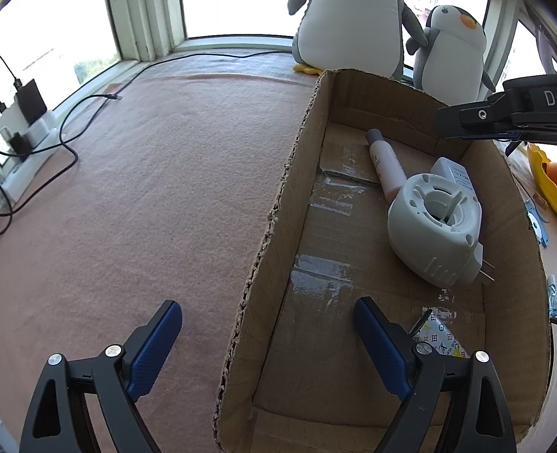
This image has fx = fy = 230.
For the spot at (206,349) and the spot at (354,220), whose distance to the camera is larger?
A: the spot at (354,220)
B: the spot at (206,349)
A
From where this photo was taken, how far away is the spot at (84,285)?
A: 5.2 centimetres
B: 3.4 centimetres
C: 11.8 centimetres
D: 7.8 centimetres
C
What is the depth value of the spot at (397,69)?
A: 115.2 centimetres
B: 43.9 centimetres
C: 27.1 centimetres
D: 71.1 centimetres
C
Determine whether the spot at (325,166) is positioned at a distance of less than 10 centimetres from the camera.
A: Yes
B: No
B
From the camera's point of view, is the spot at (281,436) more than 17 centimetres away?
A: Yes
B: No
B
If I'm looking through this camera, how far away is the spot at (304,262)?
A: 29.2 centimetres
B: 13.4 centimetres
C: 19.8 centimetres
B
